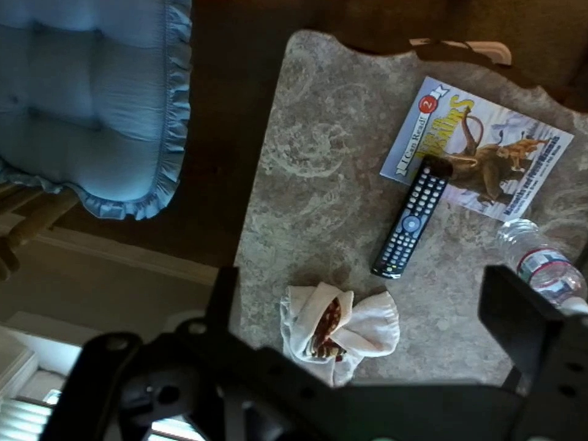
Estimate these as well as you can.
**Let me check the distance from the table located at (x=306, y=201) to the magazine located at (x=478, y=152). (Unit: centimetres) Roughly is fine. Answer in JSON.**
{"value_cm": 26}

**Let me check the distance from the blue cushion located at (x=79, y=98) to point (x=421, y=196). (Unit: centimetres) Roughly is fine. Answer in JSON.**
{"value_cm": 63}

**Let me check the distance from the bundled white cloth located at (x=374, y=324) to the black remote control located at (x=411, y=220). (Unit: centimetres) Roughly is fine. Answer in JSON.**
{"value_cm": 20}

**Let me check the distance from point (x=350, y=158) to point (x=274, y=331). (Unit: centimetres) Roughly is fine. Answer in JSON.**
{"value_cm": 35}

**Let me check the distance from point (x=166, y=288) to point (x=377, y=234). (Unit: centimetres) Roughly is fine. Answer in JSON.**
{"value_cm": 77}

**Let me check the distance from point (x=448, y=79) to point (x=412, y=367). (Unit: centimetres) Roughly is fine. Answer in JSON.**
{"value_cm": 51}

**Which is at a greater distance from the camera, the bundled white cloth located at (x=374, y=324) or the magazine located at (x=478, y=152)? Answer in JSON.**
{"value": "bundled white cloth"}

